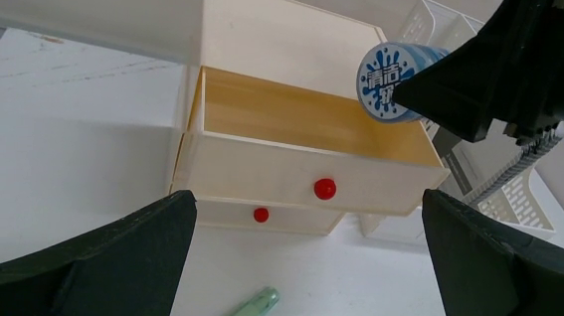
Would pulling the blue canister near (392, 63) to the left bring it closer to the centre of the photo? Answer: Yes
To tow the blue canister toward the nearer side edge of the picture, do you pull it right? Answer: Yes
